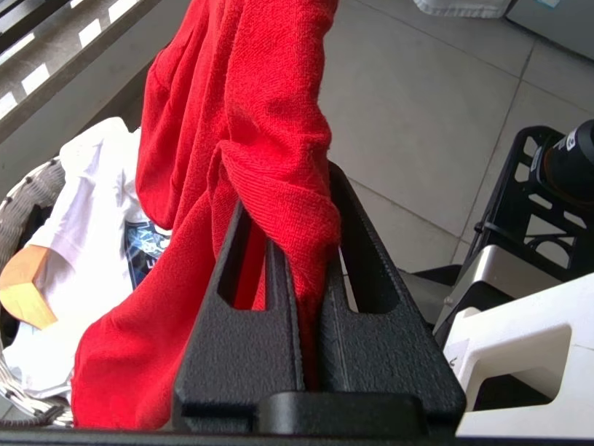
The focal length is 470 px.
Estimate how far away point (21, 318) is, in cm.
58.7
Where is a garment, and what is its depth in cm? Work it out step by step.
Location: (84, 279)
Endpoints: (46, 396), (118, 118)
Span in pixels = √((118 − 46)² + (396 − 118)²) = 287 px
True span ≈ 38.5 cm
Distance = focal length × true span ÷ span in pixels = 470 × 38.5 ÷ 287 = 63.0 cm
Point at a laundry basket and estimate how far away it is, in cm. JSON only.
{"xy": [36, 192], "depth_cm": 69.6}
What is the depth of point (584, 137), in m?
0.553
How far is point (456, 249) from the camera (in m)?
1.099
